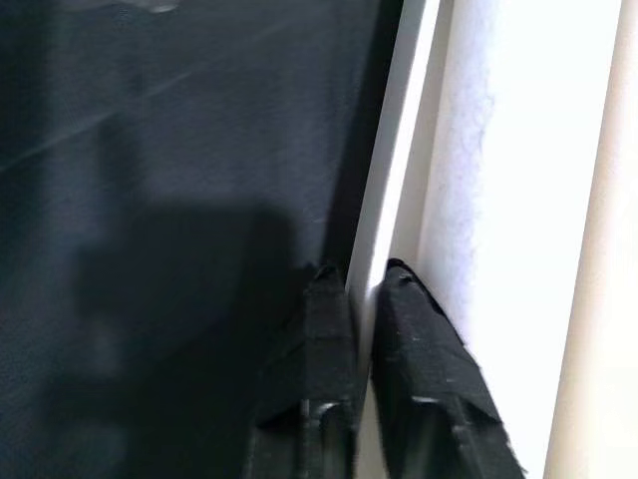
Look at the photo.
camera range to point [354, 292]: 9.2 cm.
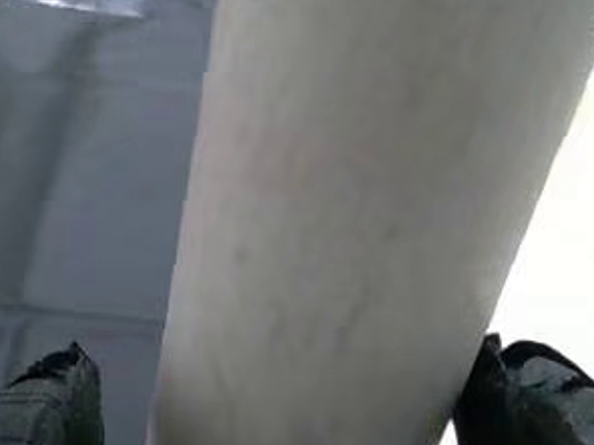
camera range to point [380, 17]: 7.0 cm.
